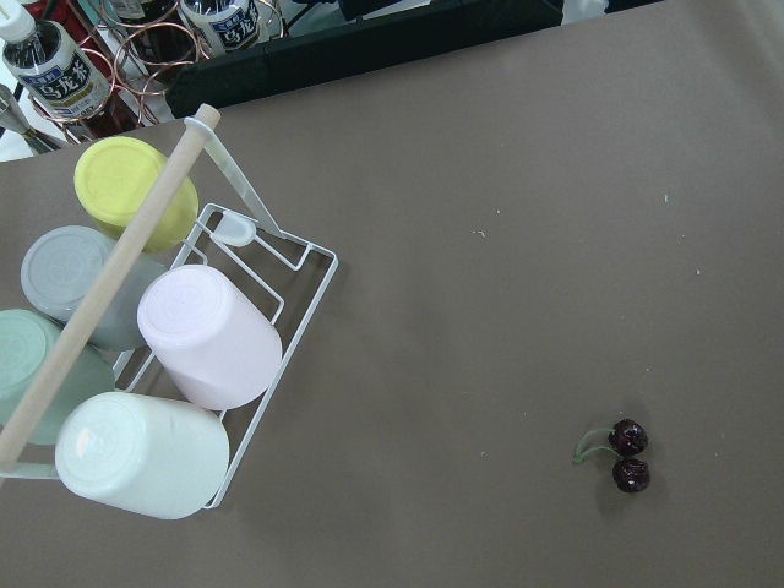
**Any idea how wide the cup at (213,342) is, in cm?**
roughly 6.5 cm

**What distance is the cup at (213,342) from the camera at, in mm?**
It's 324 mm away.

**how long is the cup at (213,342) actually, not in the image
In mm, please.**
About 99 mm.

